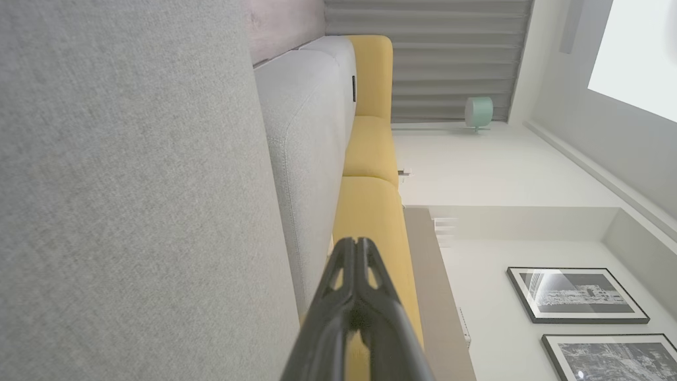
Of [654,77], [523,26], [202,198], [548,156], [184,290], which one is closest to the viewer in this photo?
[184,290]

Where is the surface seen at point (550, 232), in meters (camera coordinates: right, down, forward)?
(1.472, 0.286, 2.141)

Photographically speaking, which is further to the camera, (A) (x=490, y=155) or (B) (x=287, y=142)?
(A) (x=490, y=155)

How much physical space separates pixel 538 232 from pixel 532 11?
2.38 metres

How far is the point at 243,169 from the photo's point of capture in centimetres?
31.5

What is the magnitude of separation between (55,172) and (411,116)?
3927mm

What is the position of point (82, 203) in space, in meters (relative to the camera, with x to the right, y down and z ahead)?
(-0.111, 0.005, 0.142)

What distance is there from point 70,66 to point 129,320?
0.12m

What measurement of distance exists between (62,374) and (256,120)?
295 mm

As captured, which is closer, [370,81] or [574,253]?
[574,253]

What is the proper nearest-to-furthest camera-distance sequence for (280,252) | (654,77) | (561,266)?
(280,252) → (561,266) → (654,77)

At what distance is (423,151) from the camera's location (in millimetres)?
3007

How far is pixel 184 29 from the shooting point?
0.23 meters

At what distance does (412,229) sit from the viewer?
6.225 feet

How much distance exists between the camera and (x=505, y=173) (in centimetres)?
252.5

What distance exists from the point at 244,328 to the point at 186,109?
0.646ft

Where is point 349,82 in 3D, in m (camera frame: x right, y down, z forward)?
(0.059, -0.582, 1.797)

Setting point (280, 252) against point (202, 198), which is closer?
point (202, 198)

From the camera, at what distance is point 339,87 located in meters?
1.42

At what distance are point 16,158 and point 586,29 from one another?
12.537 ft

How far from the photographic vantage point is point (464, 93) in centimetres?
367.1

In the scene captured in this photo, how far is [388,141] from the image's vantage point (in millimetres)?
2372

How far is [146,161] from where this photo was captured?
0.18m
